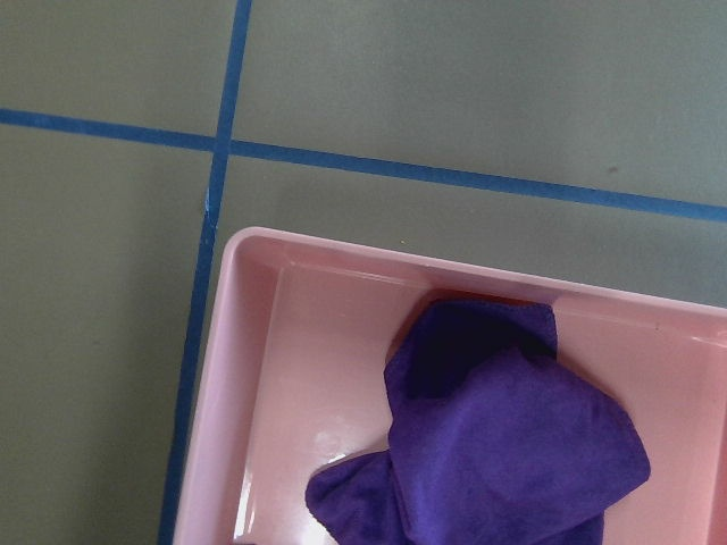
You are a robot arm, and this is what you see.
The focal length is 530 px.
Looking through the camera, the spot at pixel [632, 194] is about thirty-five centimetres away.
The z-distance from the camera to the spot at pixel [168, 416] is thirty-five centimetres.
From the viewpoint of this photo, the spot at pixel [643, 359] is thirty-four centimetres away.
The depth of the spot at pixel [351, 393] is thirty-four centimetres.
